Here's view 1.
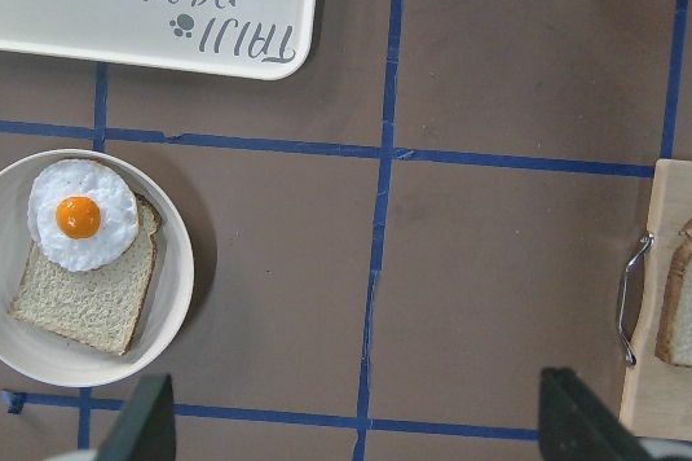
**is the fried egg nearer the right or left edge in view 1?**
Left.

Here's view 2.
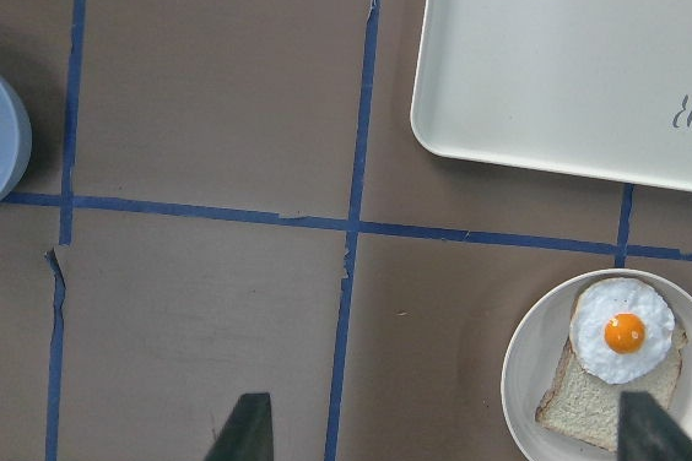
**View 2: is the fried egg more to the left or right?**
Right.

